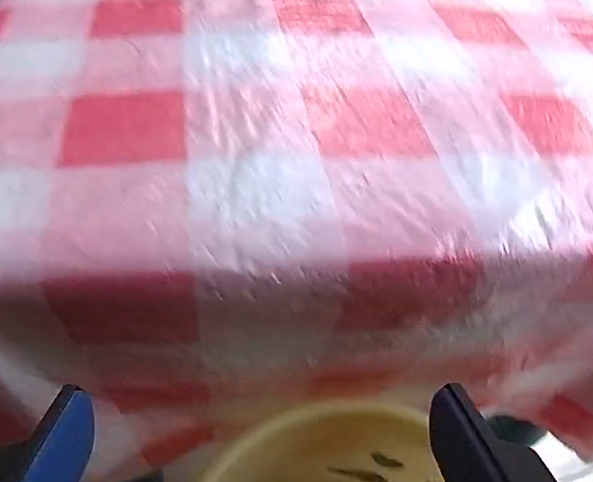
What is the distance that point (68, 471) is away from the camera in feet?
0.31

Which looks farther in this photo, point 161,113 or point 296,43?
point 296,43

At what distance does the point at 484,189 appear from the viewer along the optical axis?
0.23 m

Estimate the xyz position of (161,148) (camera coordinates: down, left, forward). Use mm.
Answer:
(-39, 57, 224)

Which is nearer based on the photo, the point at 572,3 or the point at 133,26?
the point at 133,26

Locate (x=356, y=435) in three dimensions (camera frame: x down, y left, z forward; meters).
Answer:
(0.141, -0.045, 0.377)

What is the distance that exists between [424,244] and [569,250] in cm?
7.2

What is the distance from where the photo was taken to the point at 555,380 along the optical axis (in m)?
0.39

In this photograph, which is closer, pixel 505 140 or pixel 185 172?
pixel 185 172

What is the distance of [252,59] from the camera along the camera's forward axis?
27.6 centimetres

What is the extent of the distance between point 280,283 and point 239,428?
0.717ft

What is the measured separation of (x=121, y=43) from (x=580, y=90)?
0.28 m

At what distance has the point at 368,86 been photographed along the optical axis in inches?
10.72

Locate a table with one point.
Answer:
[288,101]

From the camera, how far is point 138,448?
0.35 m

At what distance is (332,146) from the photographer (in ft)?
0.78

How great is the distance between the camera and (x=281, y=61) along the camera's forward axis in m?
0.28

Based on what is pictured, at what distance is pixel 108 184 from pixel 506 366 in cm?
27.4
